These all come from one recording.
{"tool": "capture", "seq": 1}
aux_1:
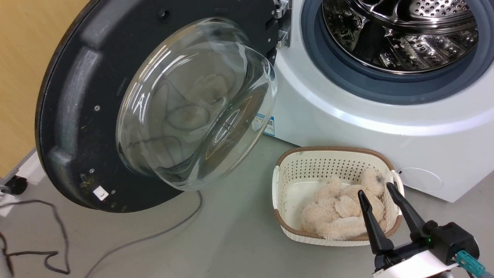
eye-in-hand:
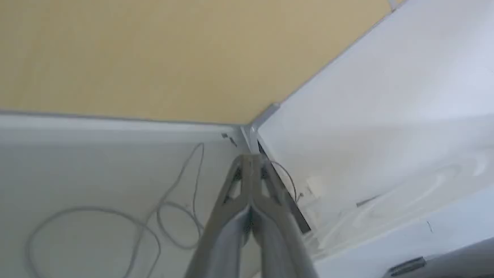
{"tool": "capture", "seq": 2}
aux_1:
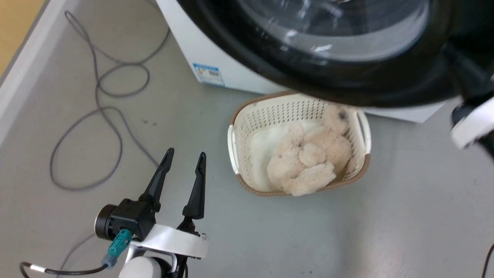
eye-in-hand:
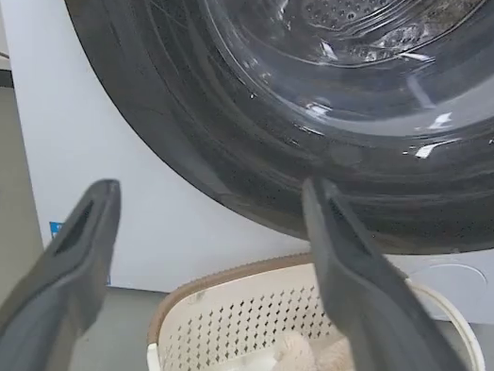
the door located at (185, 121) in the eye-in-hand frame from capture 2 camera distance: 398 millimeters
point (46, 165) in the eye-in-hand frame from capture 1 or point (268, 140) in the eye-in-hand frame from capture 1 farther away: point (268, 140) in the eye-in-hand frame from capture 1
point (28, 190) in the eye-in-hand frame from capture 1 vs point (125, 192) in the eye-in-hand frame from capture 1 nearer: point (28, 190) in the eye-in-hand frame from capture 1
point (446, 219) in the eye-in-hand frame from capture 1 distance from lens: 457 millimeters
